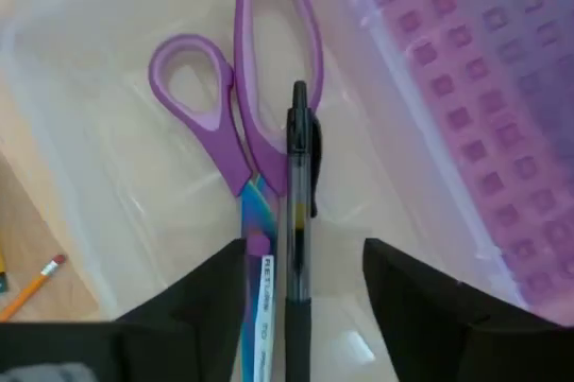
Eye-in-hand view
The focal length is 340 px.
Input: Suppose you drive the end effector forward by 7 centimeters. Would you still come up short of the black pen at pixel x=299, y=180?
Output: no
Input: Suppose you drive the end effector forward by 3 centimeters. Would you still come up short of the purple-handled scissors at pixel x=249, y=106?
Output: yes
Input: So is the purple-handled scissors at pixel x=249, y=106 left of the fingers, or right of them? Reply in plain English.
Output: To reach the purple-handled scissors at pixel x=249, y=106, the hand has to go left.
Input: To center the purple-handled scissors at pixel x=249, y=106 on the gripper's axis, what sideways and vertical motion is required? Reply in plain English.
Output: The sideways and vertical offset from the gripper's axis to the purple-handled scissors at pixel x=249, y=106 is 2.0 centimeters to the left and 3.9 centimeters up.
